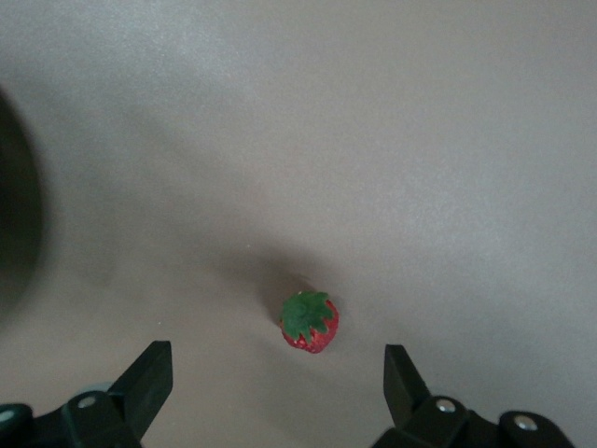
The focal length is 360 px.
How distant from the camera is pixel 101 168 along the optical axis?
0.623ft

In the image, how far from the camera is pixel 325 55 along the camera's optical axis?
0.599 ft

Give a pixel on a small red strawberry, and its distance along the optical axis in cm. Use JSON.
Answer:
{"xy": [310, 322], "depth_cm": 17.8}

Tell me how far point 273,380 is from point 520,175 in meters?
0.18

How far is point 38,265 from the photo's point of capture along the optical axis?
0.649ft

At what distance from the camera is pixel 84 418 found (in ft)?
0.32

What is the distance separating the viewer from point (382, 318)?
208 mm

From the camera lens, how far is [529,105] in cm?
18.9

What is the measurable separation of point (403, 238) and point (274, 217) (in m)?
0.07

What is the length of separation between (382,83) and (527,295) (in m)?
0.15

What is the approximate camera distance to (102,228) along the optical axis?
19.6cm

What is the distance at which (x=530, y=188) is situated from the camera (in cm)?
19.7

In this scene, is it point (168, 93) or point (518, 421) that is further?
point (168, 93)

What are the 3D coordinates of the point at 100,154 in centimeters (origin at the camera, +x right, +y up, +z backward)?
(-10.6, 3.9, -18.9)

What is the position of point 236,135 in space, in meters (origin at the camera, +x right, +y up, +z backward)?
(-0.034, 0.048, -0.189)

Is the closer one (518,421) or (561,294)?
(518,421)

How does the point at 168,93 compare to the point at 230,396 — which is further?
the point at 230,396

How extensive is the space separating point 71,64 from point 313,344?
0.19 meters
